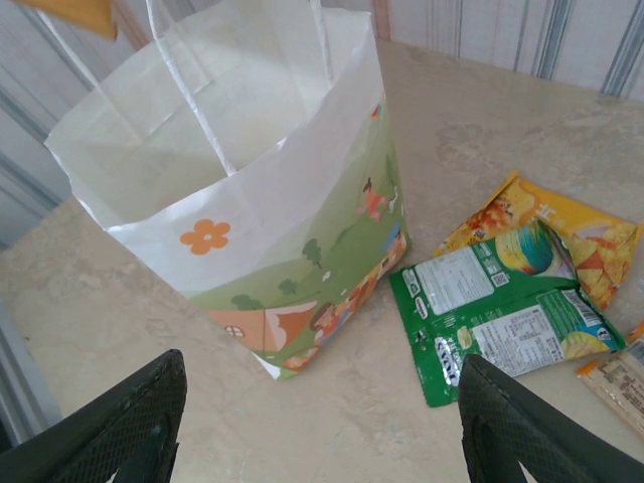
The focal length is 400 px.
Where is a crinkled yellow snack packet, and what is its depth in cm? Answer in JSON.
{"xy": [602, 240], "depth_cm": 36.7}
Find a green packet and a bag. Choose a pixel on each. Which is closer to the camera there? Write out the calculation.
Green packet: at (504, 299), depth ≈ 34.9 cm
Bag: at (267, 216), depth ≈ 21.9 cm
Compare the depths: 21.9 < 34.9
Closer to the camera: bag
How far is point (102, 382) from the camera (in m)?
0.45
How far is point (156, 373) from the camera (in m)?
0.08
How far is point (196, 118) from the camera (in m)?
0.35
